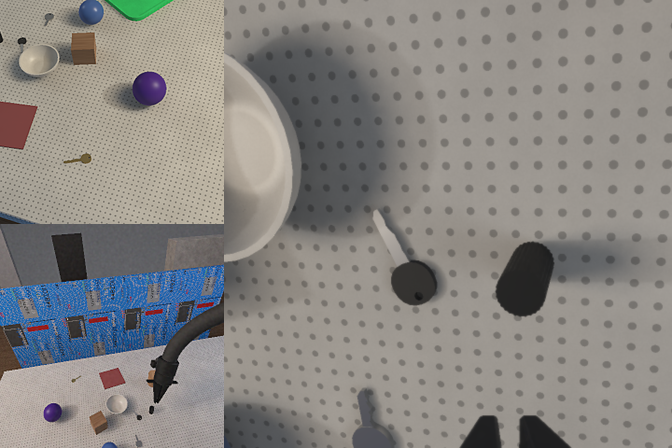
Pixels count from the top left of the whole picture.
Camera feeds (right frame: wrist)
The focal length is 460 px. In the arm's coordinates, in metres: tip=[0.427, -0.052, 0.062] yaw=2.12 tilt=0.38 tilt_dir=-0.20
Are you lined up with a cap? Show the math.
Cap: at (526, 279)
Spot straight below the gripper: (545, 295)
Offset right in the picture ≈ -0.004 m
Offset up in the picture ≈ 0.020 m
Picture right, in the arm's axes = (cos(yaw), sin(yaw)) = (cos(2.12), sin(2.12)) = (-0.522, 0.853)
Picture up, in the arm's axes = (-sin(yaw), cos(yaw)) = (-0.853, -0.522)
Move = offset right × picture right + offset up × picture up = -0.004 × (-0.522, 0.853) + 0.020 × (-0.853, -0.522) = (-0.015, -0.014) m
Target = tip + move = (0.427, -0.052) + (-0.015, -0.014) = (0.412, -0.066) m
Length of the move = √((-0.015)² + (-0.014)²) = 0.021 m
Lined up (within 0.02 m)? 0.021 ≥ 0.02, so no
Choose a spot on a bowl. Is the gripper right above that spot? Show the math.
Bowl: at (232, 157)
Spot straight below the gripper: (545, 295)
Offset right in the picture ≈ -0.139 m
Offset up in the picture ≈ 0.051 m
Picture right, in the arm's axes = (cos(yaw), sin(yaw)) = (cos(2.12), sin(2.12)) = (-0.522, 0.853)
Picture up, in the arm's axes = (-sin(yaw), cos(yaw)) = (-0.853, -0.522)
Move = offset right × picture right + offset up × picture up = -0.139 × (-0.522, 0.853) + 0.051 × (-0.853, -0.522) = (0.029, -0.145) m
Target = tip + move = (0.427, -0.052) + (0.029, -0.145) = (0.456, -0.197) m
Length of the move = √(0.029² + (-0.145)²) = 0.148 m
Lined up (within 0.02 m)? 0.148 ≥ 0.02, so no
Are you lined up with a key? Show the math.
Key: at (407, 269)
Spot straight below the gripper: (545, 295)
Offset right in the picture ≈ -0.059 m
Offset up in the picture ≈ 0.007 m
Picture right, in the arm's axes = (cos(yaw), sin(yaw)) = (cos(2.12), sin(2.12)) = (-0.522, 0.853)
Picture up, in the arm's axes = (-sin(yaw), cos(yaw)) = (-0.853, -0.522)
Move = offset right × picture right + offset up × picture up = -0.059 × (-0.522, 0.853) + 0.007 × (-0.853, -0.522) = (0.025, -0.054) m
Target = tip + move = (0.427, -0.052) + (0.025, -0.054) = (0.452, -0.106) m
Length of the move = √(0.025² + (-0.054)²) = 0.060 m
Lined up (within 0.02 m)? 0.060 ≥ 0.02, so no
